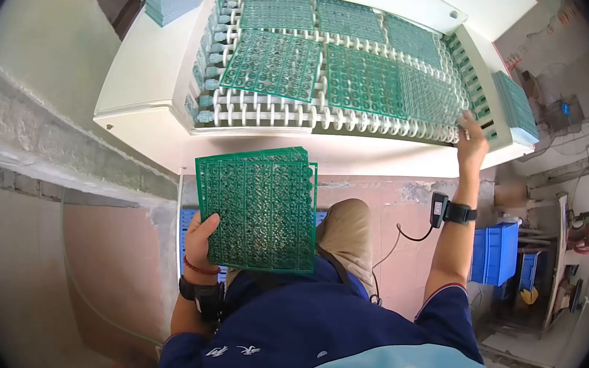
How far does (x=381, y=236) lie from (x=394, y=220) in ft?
0.42

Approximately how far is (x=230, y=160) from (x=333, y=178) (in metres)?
1.04

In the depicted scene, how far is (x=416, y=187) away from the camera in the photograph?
1388 millimetres

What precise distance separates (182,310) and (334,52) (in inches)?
22.37

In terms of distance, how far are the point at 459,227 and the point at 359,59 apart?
391 millimetres

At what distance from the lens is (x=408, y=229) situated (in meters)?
1.31

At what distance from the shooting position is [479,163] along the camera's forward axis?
311 millimetres

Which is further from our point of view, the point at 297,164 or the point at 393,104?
the point at 393,104

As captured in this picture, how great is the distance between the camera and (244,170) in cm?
31.1

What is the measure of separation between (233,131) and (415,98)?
0.37 m

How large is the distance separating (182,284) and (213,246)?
102 millimetres

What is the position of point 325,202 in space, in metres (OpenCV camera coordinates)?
(0.192, 0.112, 1.365)

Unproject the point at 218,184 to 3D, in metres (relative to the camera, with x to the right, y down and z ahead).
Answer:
(-0.112, 0.000, 0.315)

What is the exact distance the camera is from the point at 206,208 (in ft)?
1.05

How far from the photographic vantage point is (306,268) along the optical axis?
0.32 meters

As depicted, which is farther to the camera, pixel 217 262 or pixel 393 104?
pixel 393 104

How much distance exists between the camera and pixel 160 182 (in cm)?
96.5

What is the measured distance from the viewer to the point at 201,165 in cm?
31.7

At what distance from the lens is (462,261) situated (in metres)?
0.31

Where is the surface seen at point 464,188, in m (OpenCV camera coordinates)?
(0.316, 0.010, 0.326)

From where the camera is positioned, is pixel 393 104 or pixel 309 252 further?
pixel 393 104
